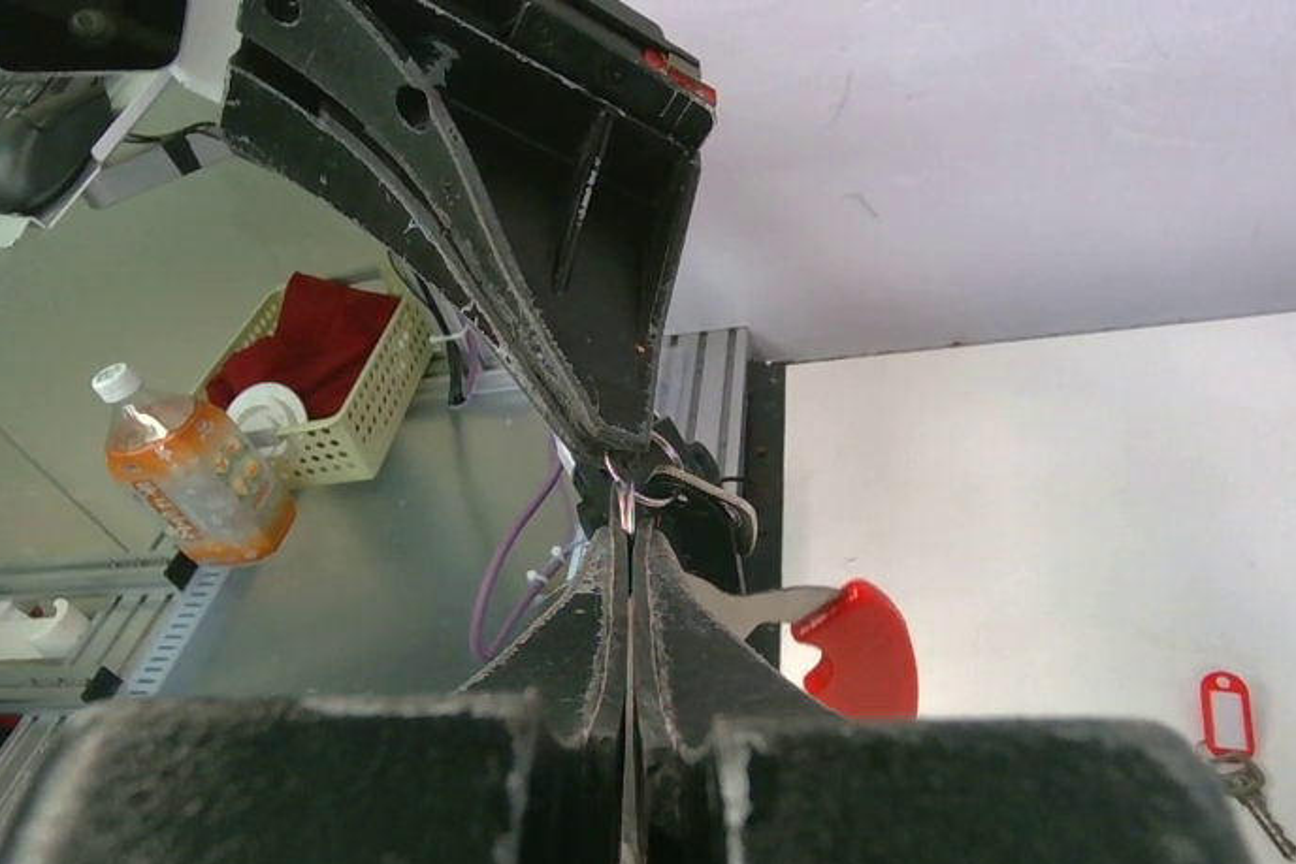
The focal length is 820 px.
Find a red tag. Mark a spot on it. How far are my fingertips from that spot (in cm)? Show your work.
Where the fingertips would meet: at (630, 544), depth: about 14.9 cm
Red tag: at (1223, 691), depth: about 44.3 cm
Ahead = object depth - fingertip depth = 44.3 - 14.9 = 29.4 cm
Right of the fingertips: about 32.4 cm
Down from the fingertips: about 11.6 cm
Straight-line distance = sqrt(ahead^2 + right^2 + down^2) = sqrt(29.4^2 + 32.4^2 + 11.6^2) = 45.3 cm
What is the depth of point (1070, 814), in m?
0.031
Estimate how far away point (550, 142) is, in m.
0.181
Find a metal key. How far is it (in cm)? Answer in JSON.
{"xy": [1240, 772], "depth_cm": 42.0}
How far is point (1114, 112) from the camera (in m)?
0.620
